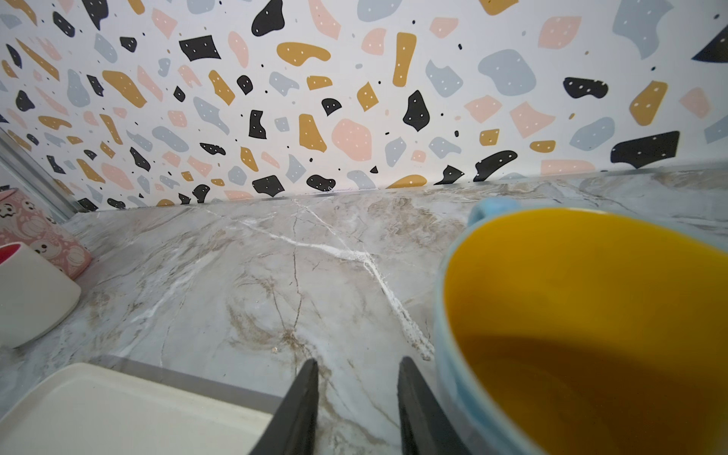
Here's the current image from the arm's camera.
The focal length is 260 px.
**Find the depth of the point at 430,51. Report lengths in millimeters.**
277 mm from the camera.

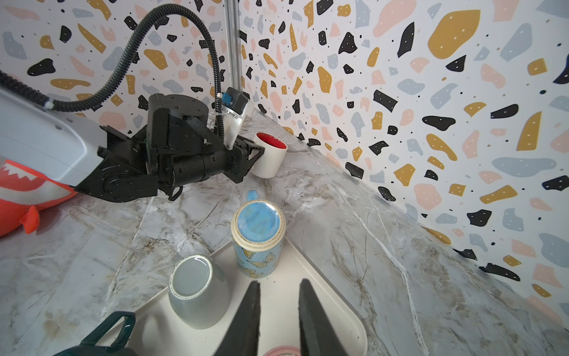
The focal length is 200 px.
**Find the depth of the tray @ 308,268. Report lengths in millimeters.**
374 mm from the camera.

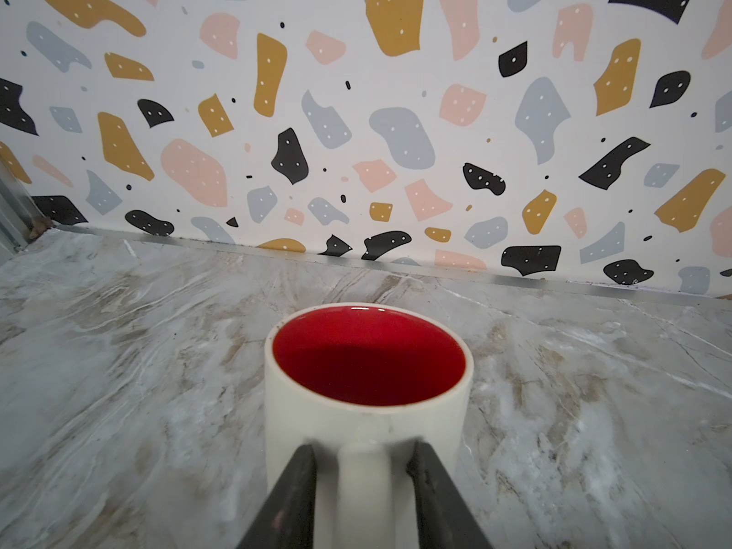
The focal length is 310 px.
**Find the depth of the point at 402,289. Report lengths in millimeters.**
276 mm from the camera.

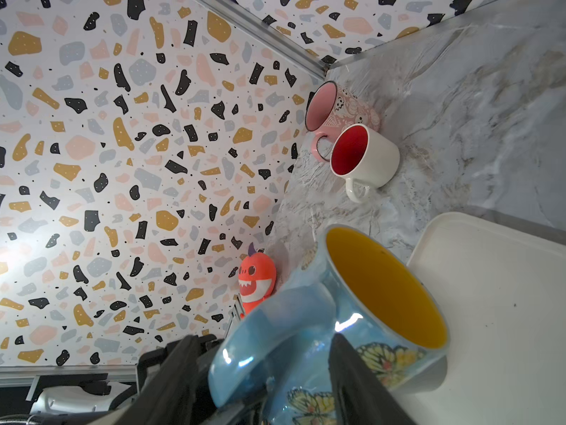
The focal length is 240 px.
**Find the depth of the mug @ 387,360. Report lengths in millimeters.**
117 mm from the camera.

